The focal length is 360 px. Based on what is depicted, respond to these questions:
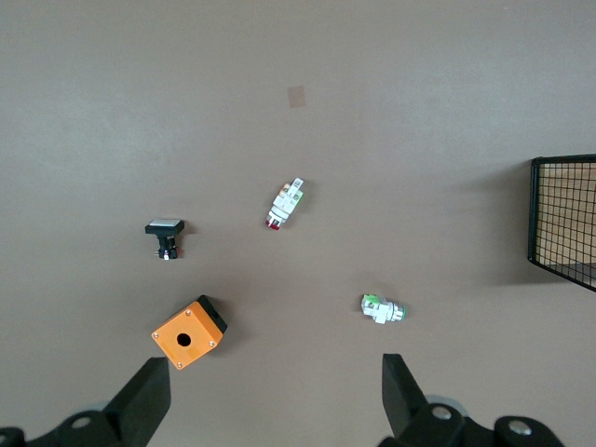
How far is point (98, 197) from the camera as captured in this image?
0.576 metres

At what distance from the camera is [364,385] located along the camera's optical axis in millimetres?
607

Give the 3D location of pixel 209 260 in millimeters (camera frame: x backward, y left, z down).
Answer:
(-584, 147, 53)

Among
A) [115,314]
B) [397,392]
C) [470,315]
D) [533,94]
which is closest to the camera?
[397,392]

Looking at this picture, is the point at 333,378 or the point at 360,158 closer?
the point at 360,158

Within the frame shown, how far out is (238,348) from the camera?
60.9 cm

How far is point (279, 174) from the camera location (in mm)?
553

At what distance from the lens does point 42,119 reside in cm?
55.9

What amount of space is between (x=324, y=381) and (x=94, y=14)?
67.5cm

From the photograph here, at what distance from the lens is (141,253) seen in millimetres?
589

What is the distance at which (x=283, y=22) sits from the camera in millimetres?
514

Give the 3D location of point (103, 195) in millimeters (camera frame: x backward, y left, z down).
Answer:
(-575, 316, -52)

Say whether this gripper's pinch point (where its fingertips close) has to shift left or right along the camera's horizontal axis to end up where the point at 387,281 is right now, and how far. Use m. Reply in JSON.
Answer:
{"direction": "right", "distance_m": 0.148}

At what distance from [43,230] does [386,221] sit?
55.8cm

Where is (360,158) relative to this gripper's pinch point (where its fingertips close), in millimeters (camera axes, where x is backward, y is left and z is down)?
(-377, -100, -165)

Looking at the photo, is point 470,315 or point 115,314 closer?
point 470,315

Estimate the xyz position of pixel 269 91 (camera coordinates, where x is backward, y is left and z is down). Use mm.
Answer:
(-532, 46, -201)

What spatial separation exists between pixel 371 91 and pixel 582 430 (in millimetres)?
652

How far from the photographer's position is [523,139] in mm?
522

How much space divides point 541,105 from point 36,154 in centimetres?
77.0

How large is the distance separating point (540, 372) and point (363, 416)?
0.981 feet

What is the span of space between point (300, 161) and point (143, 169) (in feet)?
0.808

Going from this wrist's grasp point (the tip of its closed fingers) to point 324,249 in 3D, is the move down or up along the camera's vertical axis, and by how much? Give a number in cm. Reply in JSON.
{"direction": "up", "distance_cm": 2.8}

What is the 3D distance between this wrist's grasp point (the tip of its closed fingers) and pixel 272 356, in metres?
0.471

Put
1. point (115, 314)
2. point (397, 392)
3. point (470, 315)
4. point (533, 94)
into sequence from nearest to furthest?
1. point (397, 392)
2. point (533, 94)
3. point (470, 315)
4. point (115, 314)

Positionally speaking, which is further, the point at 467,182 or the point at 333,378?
the point at 333,378

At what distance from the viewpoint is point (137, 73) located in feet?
1.765
